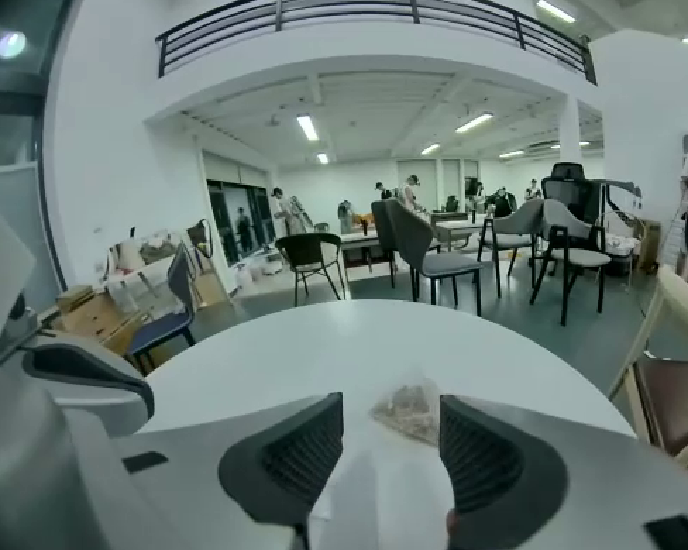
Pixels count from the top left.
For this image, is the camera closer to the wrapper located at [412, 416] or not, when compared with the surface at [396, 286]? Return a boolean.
true
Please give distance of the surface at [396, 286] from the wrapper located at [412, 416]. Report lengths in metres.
About 2.024 metres.
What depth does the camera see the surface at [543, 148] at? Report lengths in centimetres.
Estimated at 385.5 centimetres.
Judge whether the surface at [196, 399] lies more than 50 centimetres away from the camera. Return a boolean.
false
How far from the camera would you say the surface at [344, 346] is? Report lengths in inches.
9.5 inches from the camera.
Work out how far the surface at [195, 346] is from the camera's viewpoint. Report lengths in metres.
About 0.295 metres.
